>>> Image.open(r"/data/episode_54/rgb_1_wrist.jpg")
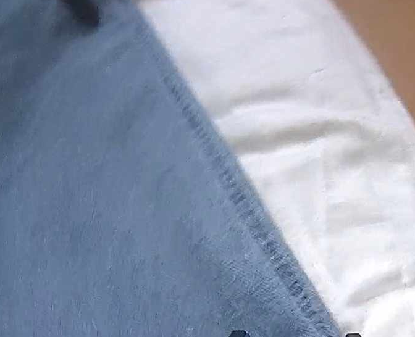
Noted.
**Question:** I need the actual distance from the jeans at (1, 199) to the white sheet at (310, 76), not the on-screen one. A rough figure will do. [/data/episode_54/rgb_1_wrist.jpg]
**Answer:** 6 inches

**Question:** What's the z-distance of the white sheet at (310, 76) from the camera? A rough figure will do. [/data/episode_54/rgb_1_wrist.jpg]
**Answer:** 8 inches

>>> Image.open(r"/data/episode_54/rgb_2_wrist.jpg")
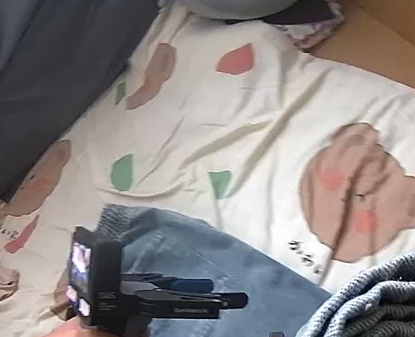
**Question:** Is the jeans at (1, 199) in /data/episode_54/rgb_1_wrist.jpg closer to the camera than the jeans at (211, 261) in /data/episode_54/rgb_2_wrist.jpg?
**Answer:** yes

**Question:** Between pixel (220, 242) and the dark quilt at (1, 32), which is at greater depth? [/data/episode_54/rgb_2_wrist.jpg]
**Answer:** the dark quilt at (1, 32)

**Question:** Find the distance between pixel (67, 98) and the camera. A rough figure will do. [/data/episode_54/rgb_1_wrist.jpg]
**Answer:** 8 inches

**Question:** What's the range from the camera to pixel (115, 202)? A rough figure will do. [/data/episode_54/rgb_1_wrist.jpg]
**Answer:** 7 inches

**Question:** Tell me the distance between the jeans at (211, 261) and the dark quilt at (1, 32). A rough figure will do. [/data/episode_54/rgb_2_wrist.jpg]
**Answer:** 23 inches

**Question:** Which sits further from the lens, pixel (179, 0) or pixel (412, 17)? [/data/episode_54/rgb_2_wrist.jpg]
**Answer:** pixel (179, 0)

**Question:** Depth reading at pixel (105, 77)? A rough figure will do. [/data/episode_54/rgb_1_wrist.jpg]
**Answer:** 8 inches

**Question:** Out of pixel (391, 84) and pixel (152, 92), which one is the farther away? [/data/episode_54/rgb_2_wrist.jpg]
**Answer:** pixel (152, 92)

